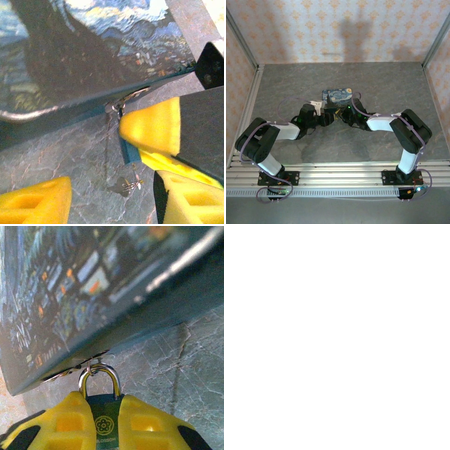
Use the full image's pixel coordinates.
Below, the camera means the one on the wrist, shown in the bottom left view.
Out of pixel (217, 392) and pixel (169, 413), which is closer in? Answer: pixel (217, 392)
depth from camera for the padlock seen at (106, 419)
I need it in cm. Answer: 8.6
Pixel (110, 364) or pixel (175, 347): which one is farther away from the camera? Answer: pixel (110, 364)
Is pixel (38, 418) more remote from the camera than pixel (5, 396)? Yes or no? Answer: no
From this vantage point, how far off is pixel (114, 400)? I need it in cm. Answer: 9.0
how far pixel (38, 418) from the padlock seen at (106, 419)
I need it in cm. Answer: 3.2
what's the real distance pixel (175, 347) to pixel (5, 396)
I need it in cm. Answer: 63.8
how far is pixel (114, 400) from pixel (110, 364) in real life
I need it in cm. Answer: 6.7
